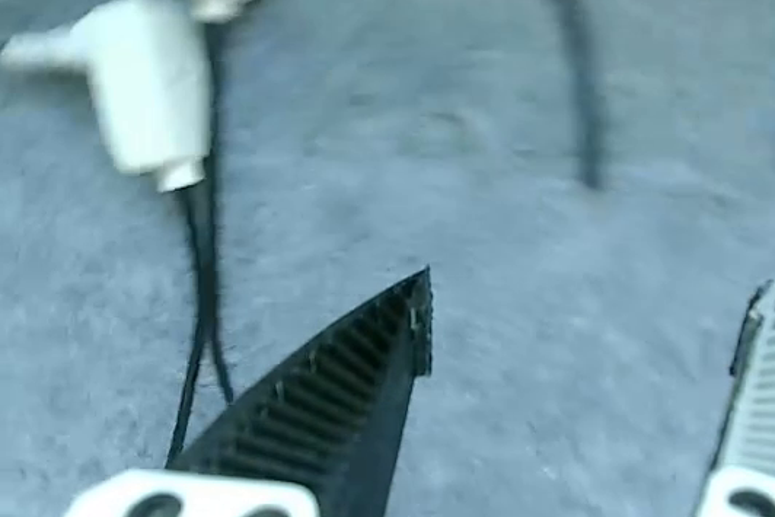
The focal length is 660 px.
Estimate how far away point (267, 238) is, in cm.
21.8
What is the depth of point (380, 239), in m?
0.211
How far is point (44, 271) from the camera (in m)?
0.235
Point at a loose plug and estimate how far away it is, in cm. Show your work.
Pixel: (139, 91)
Endpoints: (97, 118), (188, 15)
Apparent size = sqrt((188 - 97)^2 + (118 - 15)^2) = 137 px
Real size ≈ 4.0 cm
Distance from the camera = focal length * real size / apparent size = 660 * 4.0 / 137 = 19.3 cm
